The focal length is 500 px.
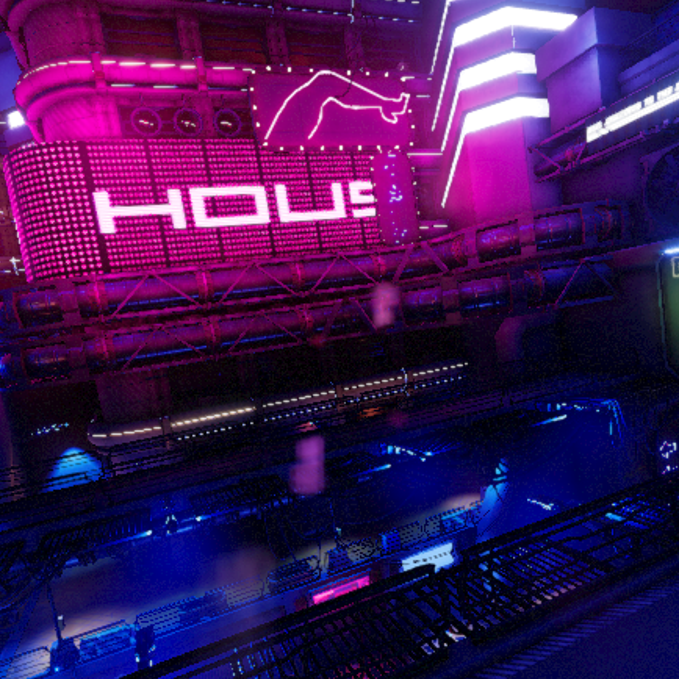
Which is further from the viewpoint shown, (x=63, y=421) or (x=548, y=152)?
(x=63, y=421)

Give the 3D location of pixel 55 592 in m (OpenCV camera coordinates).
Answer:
(-16.62, 14.87, 28.77)

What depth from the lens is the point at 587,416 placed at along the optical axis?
24.6m

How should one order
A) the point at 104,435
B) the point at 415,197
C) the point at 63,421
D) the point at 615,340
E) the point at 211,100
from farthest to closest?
1. the point at 63,421
2. the point at 415,197
3. the point at 211,100
4. the point at 104,435
5. the point at 615,340

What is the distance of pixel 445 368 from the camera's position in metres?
33.6

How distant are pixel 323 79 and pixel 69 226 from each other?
16.2 meters

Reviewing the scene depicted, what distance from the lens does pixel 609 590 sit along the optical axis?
6759 mm

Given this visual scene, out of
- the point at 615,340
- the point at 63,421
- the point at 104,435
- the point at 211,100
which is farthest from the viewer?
the point at 63,421

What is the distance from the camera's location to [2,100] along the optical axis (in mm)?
38871

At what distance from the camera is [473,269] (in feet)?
94.0

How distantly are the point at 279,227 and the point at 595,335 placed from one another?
1819 cm

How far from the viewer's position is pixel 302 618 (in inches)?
205

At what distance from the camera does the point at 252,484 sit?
15.8m

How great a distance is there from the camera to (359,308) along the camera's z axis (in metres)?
26.7

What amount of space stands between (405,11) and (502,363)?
23754 millimetres

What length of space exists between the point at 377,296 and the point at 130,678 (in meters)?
23.4

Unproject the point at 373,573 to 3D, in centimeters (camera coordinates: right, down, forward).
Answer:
(176, 1221, 2518)

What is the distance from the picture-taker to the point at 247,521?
97.4 ft

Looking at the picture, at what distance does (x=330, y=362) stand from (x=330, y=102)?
50.0 ft

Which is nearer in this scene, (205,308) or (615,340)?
(615,340)

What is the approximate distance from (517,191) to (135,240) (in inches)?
854

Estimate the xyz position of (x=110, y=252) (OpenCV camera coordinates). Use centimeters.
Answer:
(-1142, -424, 2567)

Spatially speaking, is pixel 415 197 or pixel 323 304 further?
pixel 415 197
